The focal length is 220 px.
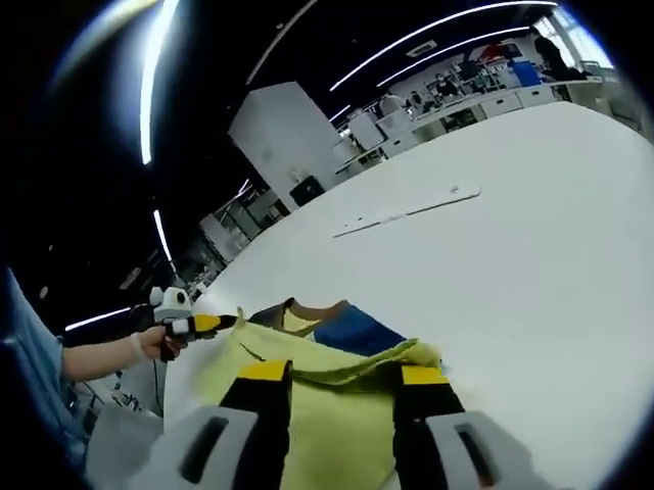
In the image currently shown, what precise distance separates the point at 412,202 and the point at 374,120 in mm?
2200

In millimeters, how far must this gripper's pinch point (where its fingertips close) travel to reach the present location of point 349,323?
64

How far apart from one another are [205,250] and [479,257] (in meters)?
6.04

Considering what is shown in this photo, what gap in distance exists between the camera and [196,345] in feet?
1.55

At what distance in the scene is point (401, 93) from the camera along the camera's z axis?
441.0 cm

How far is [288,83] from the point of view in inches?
99.29

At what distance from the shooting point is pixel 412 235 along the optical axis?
268 mm

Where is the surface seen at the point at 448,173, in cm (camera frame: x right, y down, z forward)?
(21.0, -16.9, 35.0)

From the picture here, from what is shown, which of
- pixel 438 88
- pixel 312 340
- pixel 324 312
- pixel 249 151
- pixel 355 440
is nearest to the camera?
pixel 355 440

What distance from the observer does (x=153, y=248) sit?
3978 mm

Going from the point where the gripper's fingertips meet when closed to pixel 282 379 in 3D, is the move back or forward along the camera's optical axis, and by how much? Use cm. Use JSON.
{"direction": "back", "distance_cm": 4.3}

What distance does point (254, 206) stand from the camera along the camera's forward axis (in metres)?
5.51

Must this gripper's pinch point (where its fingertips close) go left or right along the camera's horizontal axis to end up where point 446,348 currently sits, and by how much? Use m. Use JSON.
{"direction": "right", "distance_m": 0.061}

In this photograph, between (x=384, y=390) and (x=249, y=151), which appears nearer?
(x=384, y=390)

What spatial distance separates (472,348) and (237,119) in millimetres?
3709

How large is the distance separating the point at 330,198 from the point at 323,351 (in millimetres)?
822

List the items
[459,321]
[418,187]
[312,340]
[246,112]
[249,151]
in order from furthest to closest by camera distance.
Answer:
[249,151] > [246,112] > [418,187] > [312,340] > [459,321]

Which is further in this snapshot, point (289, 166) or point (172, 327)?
point (289, 166)

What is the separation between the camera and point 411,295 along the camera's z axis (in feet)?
0.61

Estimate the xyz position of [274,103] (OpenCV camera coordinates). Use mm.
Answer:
(-910, -2250, 2367)

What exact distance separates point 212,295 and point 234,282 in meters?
0.30

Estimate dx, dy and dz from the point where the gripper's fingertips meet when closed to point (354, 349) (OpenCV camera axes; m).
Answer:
(0.001, 0.014, 0.030)

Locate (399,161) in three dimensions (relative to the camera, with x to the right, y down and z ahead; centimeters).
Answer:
(22.0, -36.0, 70.0)

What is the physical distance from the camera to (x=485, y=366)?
0.09m

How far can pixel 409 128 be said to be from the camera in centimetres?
181.6

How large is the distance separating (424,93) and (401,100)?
1.93 metres

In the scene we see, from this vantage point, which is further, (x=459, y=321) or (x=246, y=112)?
(x=246, y=112)
